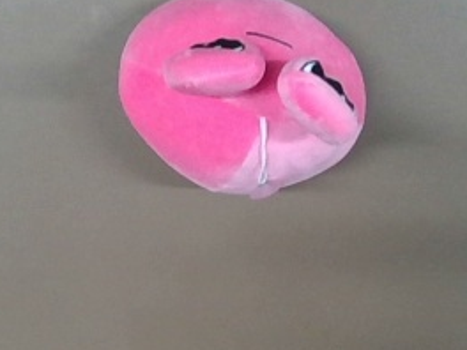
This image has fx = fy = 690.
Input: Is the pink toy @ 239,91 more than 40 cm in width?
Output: No.
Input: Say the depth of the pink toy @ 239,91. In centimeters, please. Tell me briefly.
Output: 41.7 cm.
